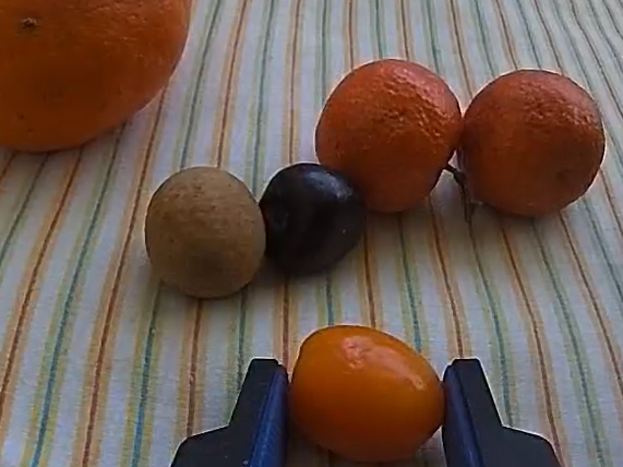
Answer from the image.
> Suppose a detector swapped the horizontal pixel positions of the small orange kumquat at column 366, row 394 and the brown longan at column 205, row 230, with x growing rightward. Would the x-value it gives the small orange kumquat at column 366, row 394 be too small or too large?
too small
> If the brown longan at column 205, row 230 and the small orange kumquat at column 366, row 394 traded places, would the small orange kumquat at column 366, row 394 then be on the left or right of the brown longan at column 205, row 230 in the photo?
left
